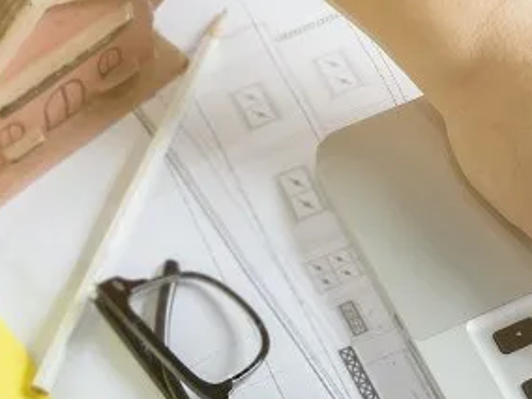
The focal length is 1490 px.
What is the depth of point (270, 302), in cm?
54.3
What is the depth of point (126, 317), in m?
0.529
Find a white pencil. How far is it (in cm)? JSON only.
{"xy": [118, 216], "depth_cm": 54.6}
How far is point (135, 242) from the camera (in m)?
0.550
